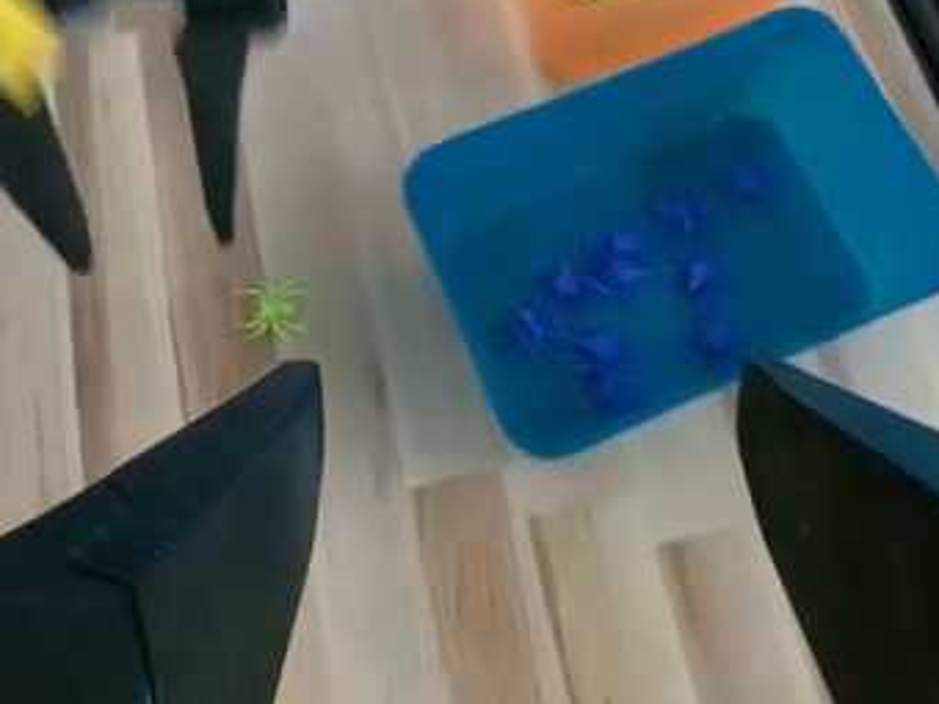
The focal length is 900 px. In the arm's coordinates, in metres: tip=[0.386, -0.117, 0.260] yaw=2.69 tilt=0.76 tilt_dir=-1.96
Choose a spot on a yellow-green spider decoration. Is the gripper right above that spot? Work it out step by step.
Yellow-green spider decoration: pixel (272, 296)
Where the gripper would land: (525, 550)
Error right in the image ≈ -0.109 m
Error up in the image ≈ 0.106 m
Image right, in the arm's axes = (cos(yaw), sin(yaw)) = (cos(2.69), sin(2.69)) = (-0.900, 0.436)
Image up, in the arm's axes = (-sin(yaw), cos(yaw)) = (-0.436, -0.900)
Move = error right × image right + error up × image up = -0.109 × (-0.900, 0.436) + 0.106 × (-0.436, -0.900) = (0.052, -0.143) m
Goal = tip + move = (0.386, -0.117) + (0.052, -0.143) = (0.438, -0.260) m
Distance to move = √(0.052² + (-0.143)²) = 0.152 m
Lined up (within 0.02 m)? 0.152 ≥ 0.02, so no
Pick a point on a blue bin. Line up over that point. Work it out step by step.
Blue bin: pixel (678, 225)
Where the gripper would land: (525, 550)
Error right in the image ≈ 0.070 m
Error up in the image ≈ 0.134 m
Image right, in the arm's axes = (cos(yaw), sin(yaw)) = (cos(2.69), sin(2.69)) = (-0.900, 0.436)
Image up, in the arm's axes = (-sin(yaw), cos(yaw)) = (-0.436, -0.900)
Move = error right × image right + error up × image up = 0.070 × (-0.900, 0.436) + 0.134 × (-0.436, -0.900) = (-0.121, -0.090) m
Goal = tip + move = (0.386, -0.117) + (-0.121, -0.090) = (0.265, -0.207) m
Distance to move = √((-0.121)² + (-0.090)²) = 0.151 m
Lined up before moving (within 0.02 m)? 0.151 ≥ 0.02, so no
